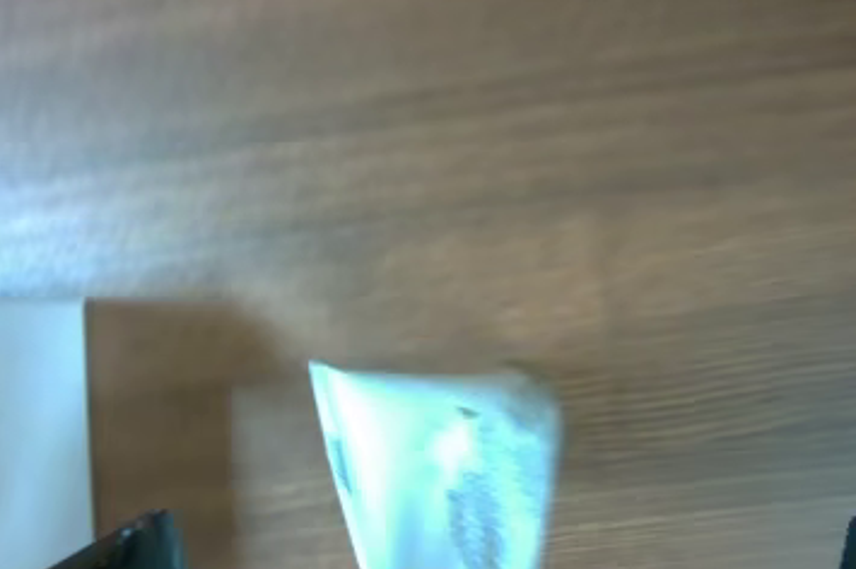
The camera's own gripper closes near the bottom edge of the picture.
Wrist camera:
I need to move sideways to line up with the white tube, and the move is 0.039 metres left.
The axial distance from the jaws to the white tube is 0.190 metres.
